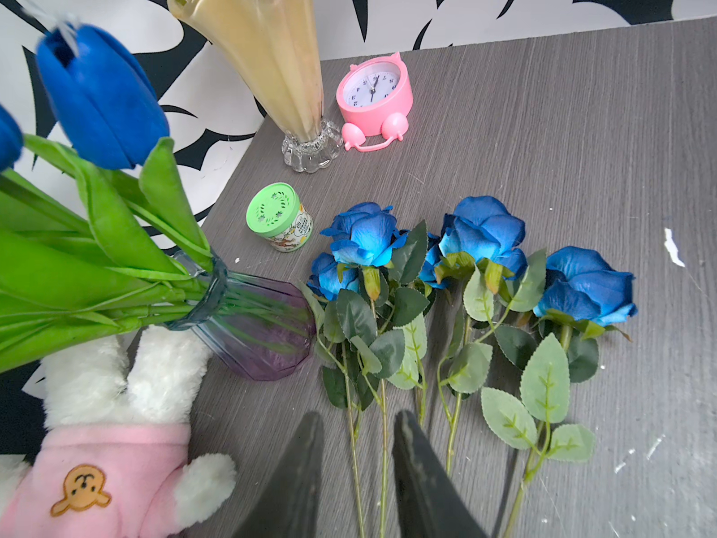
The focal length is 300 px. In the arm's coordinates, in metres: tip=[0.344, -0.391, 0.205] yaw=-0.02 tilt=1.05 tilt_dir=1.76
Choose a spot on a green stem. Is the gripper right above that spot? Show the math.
Green stem: pixel (453, 427)
Where the gripper would land: (433, 444)
Offset right in the picture ≈ 0.021 m
Offset up in the picture ≈ 0.009 m
Picture right, in the arm's axes = (cos(yaw), sin(yaw)) = (cos(-0.02), sin(-0.02)) = (1.000, -0.020)
Picture up, in the arm's axes = (-sin(yaw), cos(yaw)) = (0.020, 1.000)
Move = offset right · picture right + offset up · picture up = 0.021 · (1.000, -0.020) + 0.009 · (0.020, 1.000) = (0.021, 0.009) m
Goal = tip + move = (0.344, -0.391) + (0.021, 0.009) = (0.365, -0.382) m
Length of the move = √(0.021² + 0.009²) = 0.023 m
Lined up (within 0.02 m)? 0.023 ≥ 0.02, so no
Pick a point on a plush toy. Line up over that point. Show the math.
Plush toy: pixel (110, 480)
Where the gripper would land: (433, 444)
Offset right in the picture ≈ -0.254 m
Offset up in the picture ≈ -0.022 m
Picture right, in the arm's axes = (cos(yaw), sin(yaw)) = (cos(-0.02), sin(-0.02)) = (1.000, -0.020)
Picture up, in the arm's axes = (-sin(yaw), cos(yaw)) = (0.020, 1.000)
Move = offset right · picture right + offset up · picture up = -0.254 · (1.000, -0.020) + (-0.022) · (0.020, 1.000) = (-0.254, -0.017) m
Goal = tip + move = (0.344, -0.391) + (-0.254, -0.017) = (0.090, -0.408) m
Length of the move = √((-0.254)² + (-0.017)²) = 0.255 m
Lined up before moving (within 0.02 m)? 0.255 ≥ 0.02, so no
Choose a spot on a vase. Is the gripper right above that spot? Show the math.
Vase: pixel (250, 318)
Where the gripper would land: (433, 444)
Offset right in the picture ≈ -0.119 m
Offset up in the picture ≈ 0.082 m
Picture right, in the arm's axes = (cos(yaw), sin(yaw)) = (cos(-0.02), sin(-0.02)) = (1.000, -0.020)
Picture up, in the arm's axes = (-sin(yaw), cos(yaw)) = (0.020, 1.000)
Move = offset right · picture right + offset up · picture up = -0.119 · (1.000, -0.020) + 0.082 · (0.020, 1.000) = (-0.117, 0.084) m
Goal = tip + move = (0.344, -0.391) + (-0.117, 0.084) = (0.227, -0.307) m
Length of the move = √((-0.117)² + 0.084²) = 0.144 m
Lined up (within 0.02 m)? 0.144 ≥ 0.02, so no
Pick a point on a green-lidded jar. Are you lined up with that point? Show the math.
Green-lidded jar: pixel (277, 217)
Where the gripper would land: (433, 444)
Offset right in the picture ≈ -0.140 m
Offset up in the picture ≈ 0.217 m
Picture right, in the arm's axes = (cos(yaw), sin(yaw)) = (cos(-0.02), sin(-0.02)) = (1.000, -0.020)
Picture up, in the arm's axes = (-sin(yaw), cos(yaw)) = (0.020, 1.000)
Move = offset right · picture right + offset up · picture up = -0.140 · (1.000, -0.020) + 0.217 · (0.020, 1.000) = (-0.136, 0.220) m
Goal = tip + move = (0.344, -0.391) + (-0.136, 0.220) = (0.208, -0.171) m
Length of the move = √((-0.136)² + 0.220²) = 0.259 m
Lined up (within 0.02 m)? 0.259 ≥ 0.02, so no
